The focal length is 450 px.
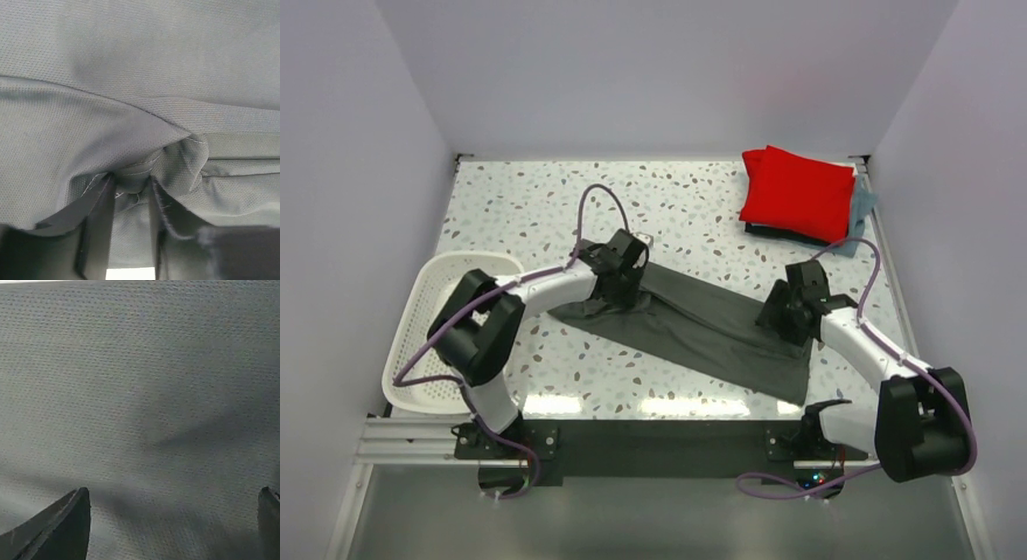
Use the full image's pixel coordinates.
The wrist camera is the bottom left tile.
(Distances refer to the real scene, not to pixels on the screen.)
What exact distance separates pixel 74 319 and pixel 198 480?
71 millimetres

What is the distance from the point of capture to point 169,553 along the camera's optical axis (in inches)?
6.88

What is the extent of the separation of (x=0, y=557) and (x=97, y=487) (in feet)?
0.304

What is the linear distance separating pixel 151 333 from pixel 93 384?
1.17 inches

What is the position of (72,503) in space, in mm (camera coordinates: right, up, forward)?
(-19, -24, 129)

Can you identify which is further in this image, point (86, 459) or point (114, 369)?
point (86, 459)

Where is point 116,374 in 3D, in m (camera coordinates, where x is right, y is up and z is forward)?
(-0.008, 0.016, 0.158)

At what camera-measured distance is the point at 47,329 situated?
160mm

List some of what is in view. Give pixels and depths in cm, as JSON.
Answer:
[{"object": "cloth", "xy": [179, 371], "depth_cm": 15.0}]

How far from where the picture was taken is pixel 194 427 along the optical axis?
15.7 centimetres

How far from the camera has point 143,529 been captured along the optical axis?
0.178 m

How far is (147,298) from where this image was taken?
144 millimetres

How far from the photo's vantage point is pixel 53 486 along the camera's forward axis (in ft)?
0.619

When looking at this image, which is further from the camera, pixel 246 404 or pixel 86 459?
pixel 86 459

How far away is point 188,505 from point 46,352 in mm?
77

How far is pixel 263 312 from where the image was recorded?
13.4cm

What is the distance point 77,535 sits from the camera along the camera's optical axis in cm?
13.0

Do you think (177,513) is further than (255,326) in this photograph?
Yes
